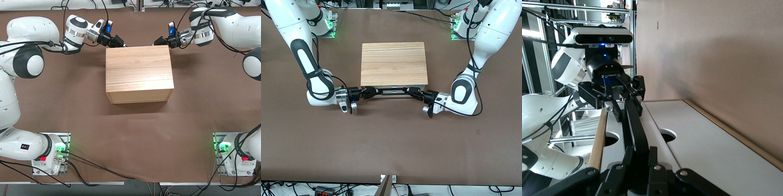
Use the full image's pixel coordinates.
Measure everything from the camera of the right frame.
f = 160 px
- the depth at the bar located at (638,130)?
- 16.5cm.
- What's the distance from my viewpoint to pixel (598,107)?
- 28.5cm.
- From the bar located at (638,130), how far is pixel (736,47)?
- 18.2cm.
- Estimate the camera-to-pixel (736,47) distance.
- 22.6cm.
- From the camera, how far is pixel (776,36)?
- 16.7cm.
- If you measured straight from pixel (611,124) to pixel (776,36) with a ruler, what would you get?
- 23.1cm.
